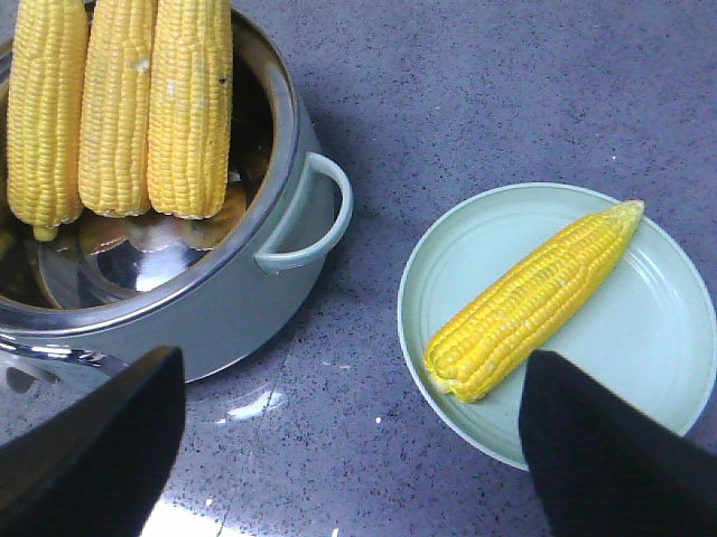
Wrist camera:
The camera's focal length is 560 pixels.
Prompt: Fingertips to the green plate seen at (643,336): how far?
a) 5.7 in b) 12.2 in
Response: b

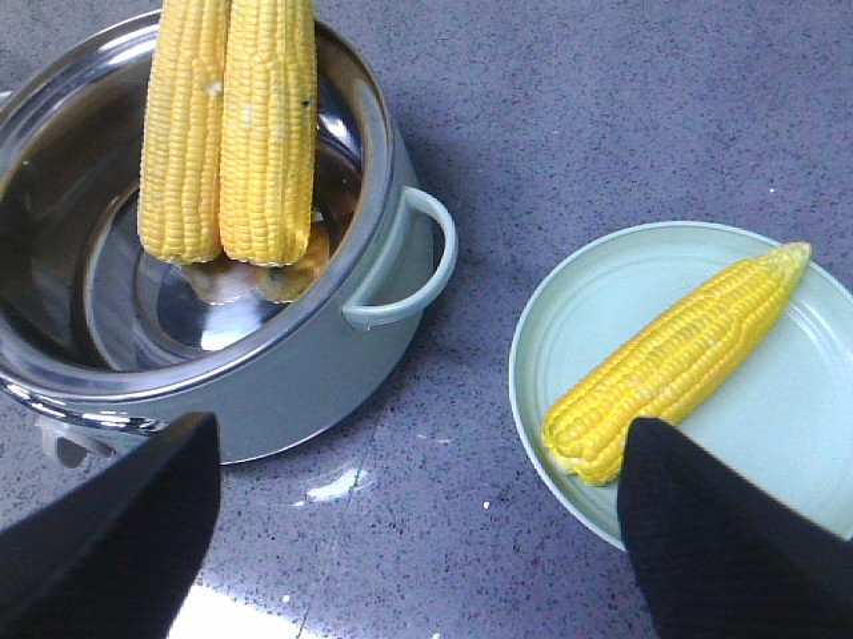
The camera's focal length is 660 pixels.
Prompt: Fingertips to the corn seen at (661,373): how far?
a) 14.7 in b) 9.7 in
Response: b

